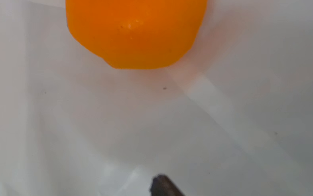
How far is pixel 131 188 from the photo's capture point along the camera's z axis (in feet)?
0.54

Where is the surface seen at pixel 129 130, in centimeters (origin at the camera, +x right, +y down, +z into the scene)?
(-1.7, 1.7, 16.7)

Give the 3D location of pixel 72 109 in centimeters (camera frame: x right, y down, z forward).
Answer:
(-5.6, 0.9, 18.1)

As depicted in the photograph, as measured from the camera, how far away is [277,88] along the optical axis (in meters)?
0.15

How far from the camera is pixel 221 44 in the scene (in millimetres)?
155

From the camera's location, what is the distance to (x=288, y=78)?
148 millimetres

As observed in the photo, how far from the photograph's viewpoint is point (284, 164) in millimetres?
147

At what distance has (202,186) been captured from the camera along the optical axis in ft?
0.51

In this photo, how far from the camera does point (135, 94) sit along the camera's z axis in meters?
0.17

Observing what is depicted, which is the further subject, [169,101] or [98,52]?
[169,101]

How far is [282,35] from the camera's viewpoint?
149mm

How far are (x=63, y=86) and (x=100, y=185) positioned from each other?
63mm

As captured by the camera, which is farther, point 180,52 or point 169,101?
point 169,101

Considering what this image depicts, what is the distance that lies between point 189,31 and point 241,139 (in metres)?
0.05

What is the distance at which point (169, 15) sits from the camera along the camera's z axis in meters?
0.12

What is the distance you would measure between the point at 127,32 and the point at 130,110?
0.05 metres

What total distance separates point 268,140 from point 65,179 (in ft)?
0.37

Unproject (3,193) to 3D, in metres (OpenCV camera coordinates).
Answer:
(-0.111, 0.068, 0.190)

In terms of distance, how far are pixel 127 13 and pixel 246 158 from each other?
82 millimetres

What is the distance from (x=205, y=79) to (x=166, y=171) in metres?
0.05
